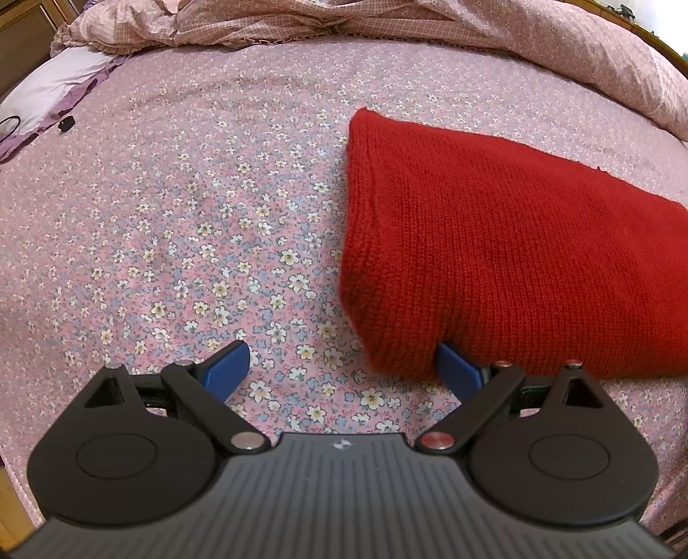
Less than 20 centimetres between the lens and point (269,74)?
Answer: No.
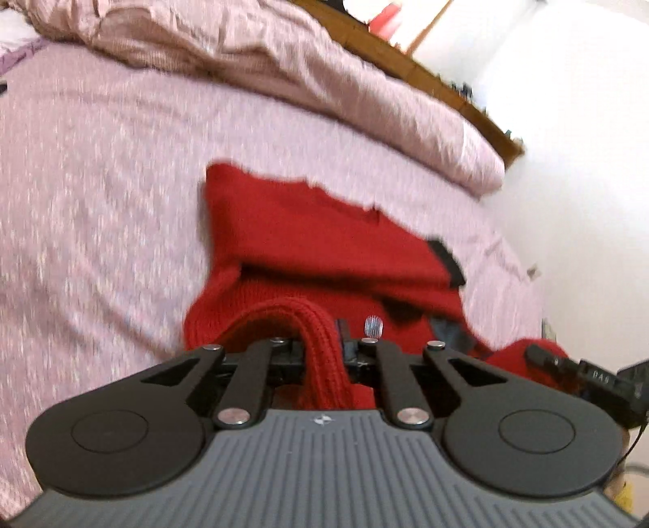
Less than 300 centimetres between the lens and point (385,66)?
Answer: Yes.
